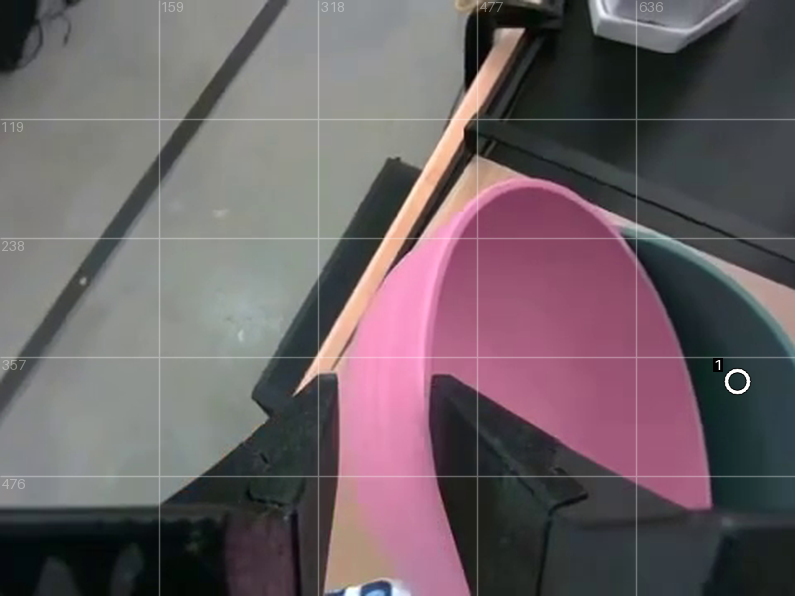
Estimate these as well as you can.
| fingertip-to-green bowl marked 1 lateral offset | 5.6 inches right |
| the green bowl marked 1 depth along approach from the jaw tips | 3.3 inches |
